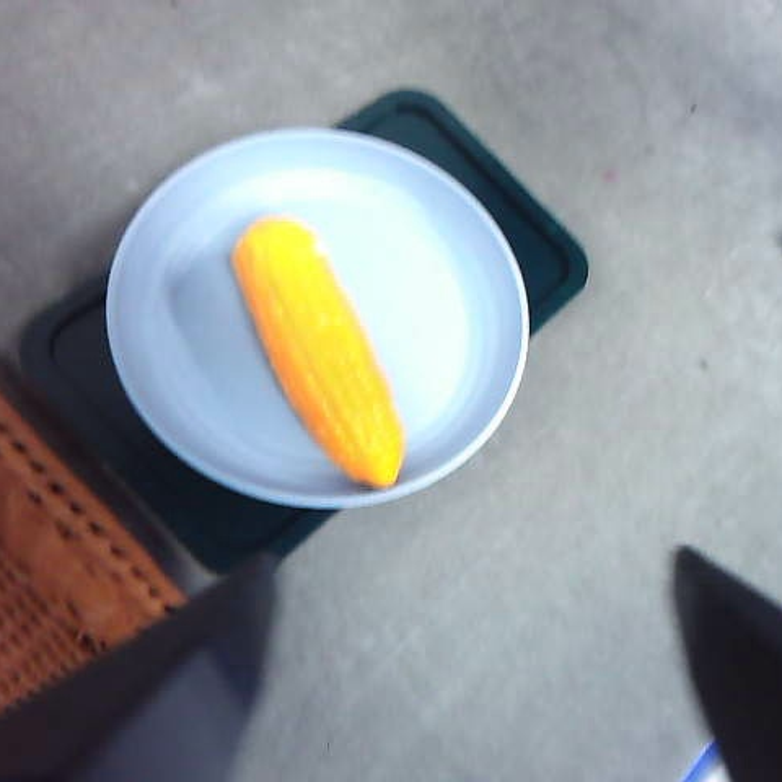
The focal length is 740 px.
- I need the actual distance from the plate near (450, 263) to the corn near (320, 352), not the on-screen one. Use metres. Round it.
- They're about 0.10 m apart.
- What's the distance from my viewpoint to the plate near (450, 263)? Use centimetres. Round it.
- Approximately 41 cm.
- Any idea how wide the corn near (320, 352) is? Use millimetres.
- 48 mm, roughly.
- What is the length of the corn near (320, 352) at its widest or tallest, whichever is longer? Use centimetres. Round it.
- That's around 15 cm.
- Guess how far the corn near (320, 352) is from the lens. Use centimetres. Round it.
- Somewhere near 35 cm.
